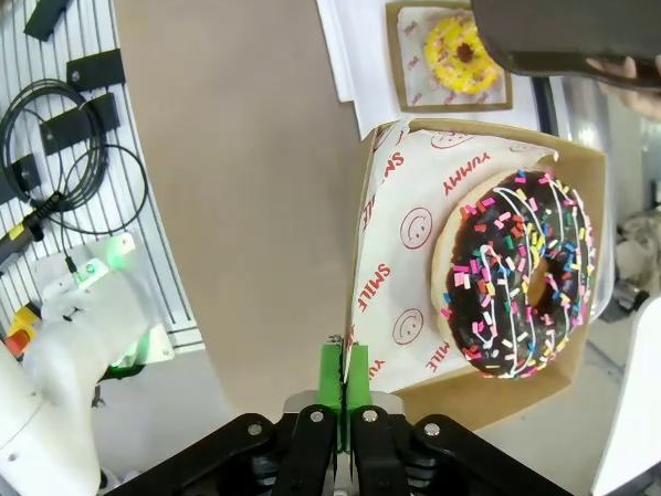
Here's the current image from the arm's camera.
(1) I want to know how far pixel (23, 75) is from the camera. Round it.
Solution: 20 inches
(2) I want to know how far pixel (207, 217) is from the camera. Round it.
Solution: 19 inches
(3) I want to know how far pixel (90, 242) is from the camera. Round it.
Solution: 24 inches
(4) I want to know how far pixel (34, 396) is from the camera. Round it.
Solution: 13 inches
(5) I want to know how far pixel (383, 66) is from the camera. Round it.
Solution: 17 inches
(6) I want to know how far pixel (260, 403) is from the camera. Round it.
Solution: 22 inches
